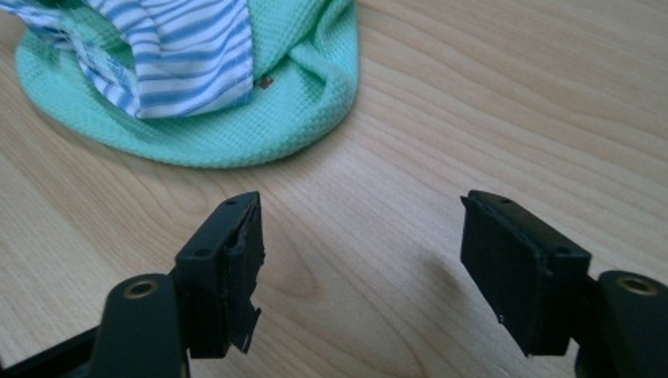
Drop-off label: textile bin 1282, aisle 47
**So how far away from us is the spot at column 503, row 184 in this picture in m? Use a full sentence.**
The spot at column 503, row 184 is at a depth of 0.131 meters.

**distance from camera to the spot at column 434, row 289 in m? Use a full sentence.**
The image puts the spot at column 434, row 289 at a depth of 0.114 meters.

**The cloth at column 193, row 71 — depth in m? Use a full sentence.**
The cloth at column 193, row 71 sits 0.144 meters from the camera.

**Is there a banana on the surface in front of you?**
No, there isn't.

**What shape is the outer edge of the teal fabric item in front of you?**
Rounded, curved edge

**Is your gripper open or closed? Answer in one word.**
Open

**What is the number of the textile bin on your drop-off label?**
The textile bin number is 1282.

